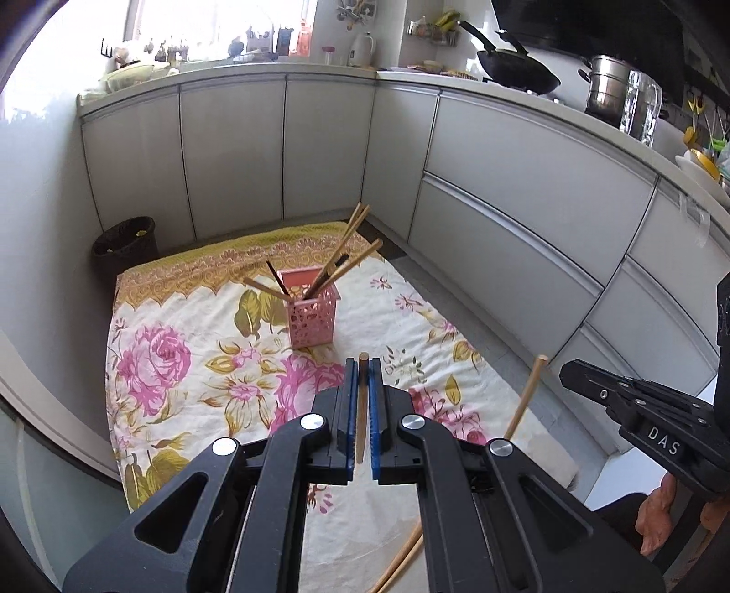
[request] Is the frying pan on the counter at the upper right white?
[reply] No, the frying pan there is black.
[request] Identify whichever of pixel (x=218, y=91) and pixel (x=289, y=97) lies farther from the camera.
[reply] Pixel (x=289, y=97).
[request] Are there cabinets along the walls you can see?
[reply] Yes, there are.
[request] How far into the scene is the pink lattice holder located at (x=313, y=321), counting from the camera? Answer in mm.
[reply] Around 402 millimeters.
[request] Compared to the flowered cloth located at (x=182, y=329), how much farther from the lens is pixel (x=399, y=63)? Answer in mm.
[reply] Around 717 millimeters.
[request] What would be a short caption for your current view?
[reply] Gripper holding a stick in a kitchen
